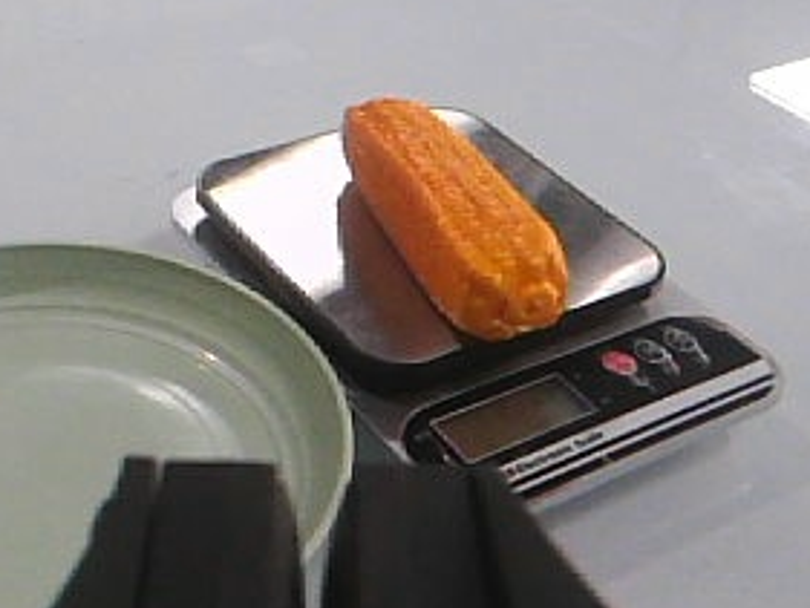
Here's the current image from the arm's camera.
[request] Planning a pinch grasp: is the corn narrower than the 2cm finger gap?
[reply] no
[request] Depth to the corn, please. I need it in centimeters.
[reply] approx. 45.5cm
